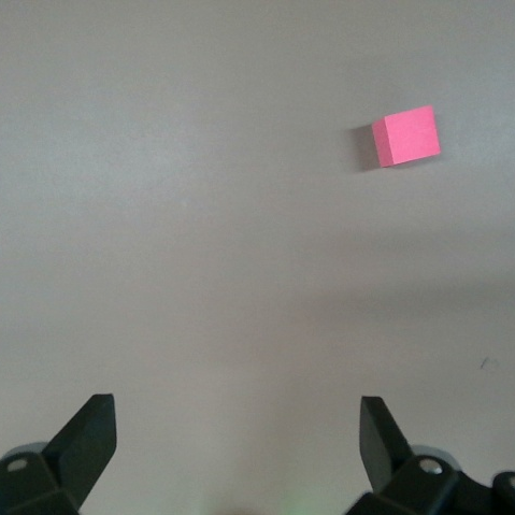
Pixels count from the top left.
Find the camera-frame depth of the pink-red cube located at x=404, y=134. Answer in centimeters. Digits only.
50.6

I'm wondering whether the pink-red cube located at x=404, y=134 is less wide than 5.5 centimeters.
no

